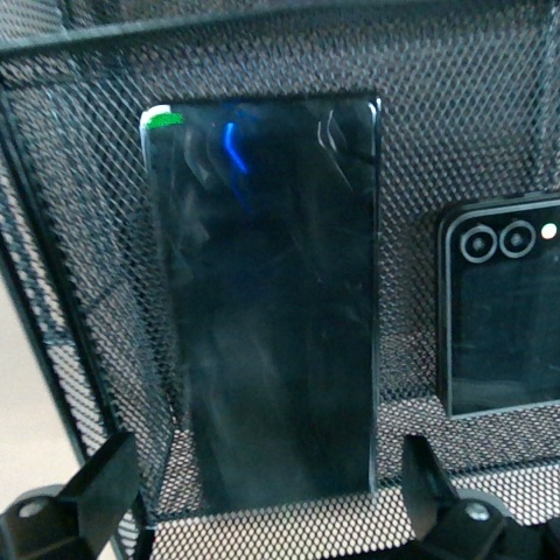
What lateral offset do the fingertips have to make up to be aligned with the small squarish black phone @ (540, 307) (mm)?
96 right
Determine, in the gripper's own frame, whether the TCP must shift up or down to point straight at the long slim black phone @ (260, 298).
up
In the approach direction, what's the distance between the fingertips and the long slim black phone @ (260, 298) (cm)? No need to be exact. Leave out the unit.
1
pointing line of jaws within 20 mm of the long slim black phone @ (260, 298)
Nope
